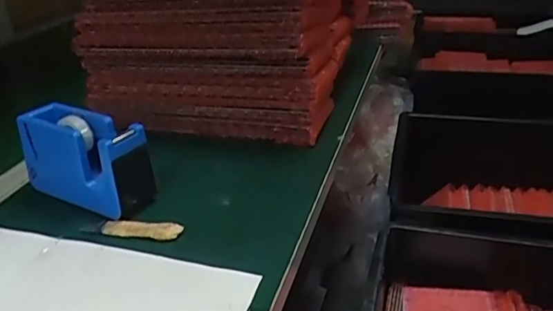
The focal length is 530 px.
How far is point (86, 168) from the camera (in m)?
0.47
